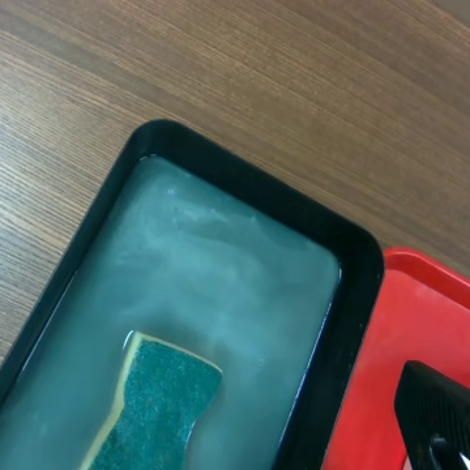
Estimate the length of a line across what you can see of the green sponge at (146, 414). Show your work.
Real size ≈ 4.7 cm
Endpoints: (114, 402), (191, 431)
Size in pixels = √((191 − 114)² + (431 − 402)²) = 82 px
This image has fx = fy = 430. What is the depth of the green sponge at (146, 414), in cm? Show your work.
Depth = focal length × real size / size in pixels = 430 × 4.7 / 82 = 24.6 cm
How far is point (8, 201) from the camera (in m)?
0.272
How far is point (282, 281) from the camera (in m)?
0.301
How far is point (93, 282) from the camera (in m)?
0.271
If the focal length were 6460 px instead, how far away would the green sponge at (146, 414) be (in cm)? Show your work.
Depth = focal length × real size / size in pixels = 6460 × 4.7 / 82 = 370.3 cm
